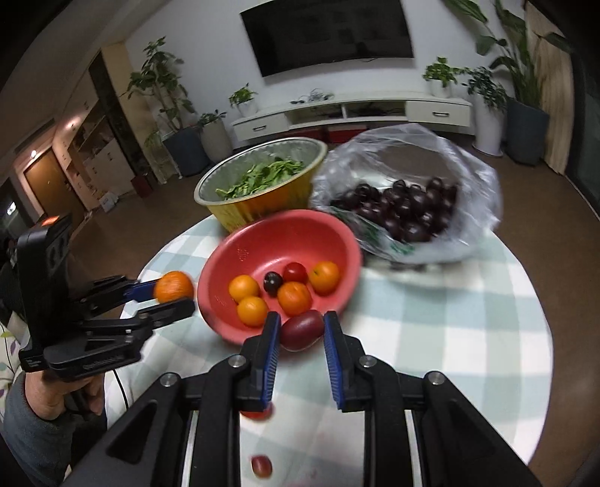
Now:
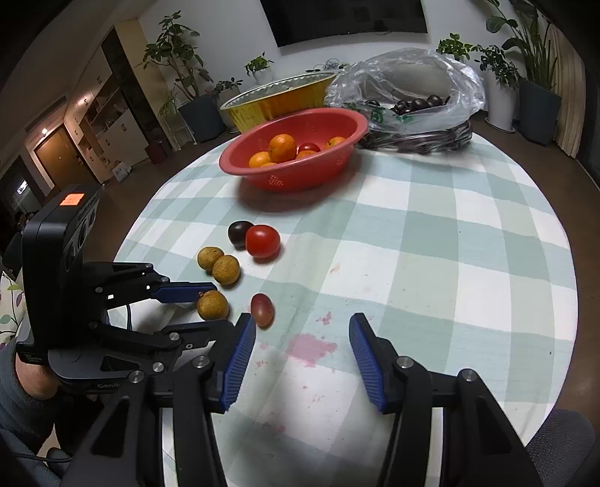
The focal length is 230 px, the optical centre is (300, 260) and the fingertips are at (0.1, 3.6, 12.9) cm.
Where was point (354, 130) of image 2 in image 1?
[345, 260]
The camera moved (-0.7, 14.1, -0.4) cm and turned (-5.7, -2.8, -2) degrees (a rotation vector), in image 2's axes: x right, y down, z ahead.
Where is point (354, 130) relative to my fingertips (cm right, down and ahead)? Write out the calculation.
In image 1: (345, 260)
Lens distortion: too large to triangulate
Estimated depth ≈ 25.4 cm
Right of the camera ≈ 6.8 cm
Down from the camera ≈ -16.6 cm
From the fingertips = (right, down, depth) − fingertips = (6.8, -16.6, 25.4) − (0.1, 3.6, 12.9) = (6.7, -20.2, 12.5) cm
Would closing now pinch that exact spot? no
